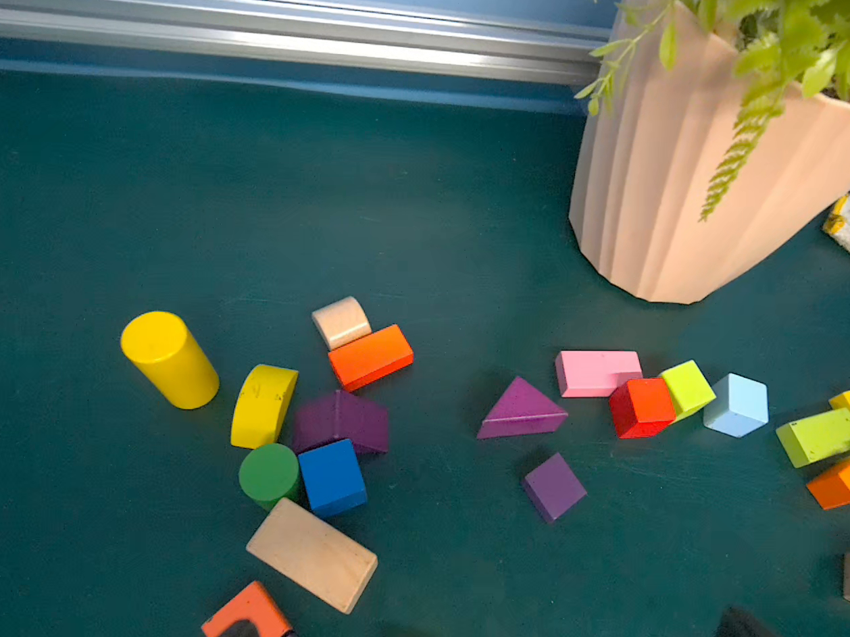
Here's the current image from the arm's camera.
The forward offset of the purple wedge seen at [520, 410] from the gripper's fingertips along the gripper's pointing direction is 7 in.
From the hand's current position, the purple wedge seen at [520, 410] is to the right.
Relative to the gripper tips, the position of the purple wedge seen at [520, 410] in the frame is higher.
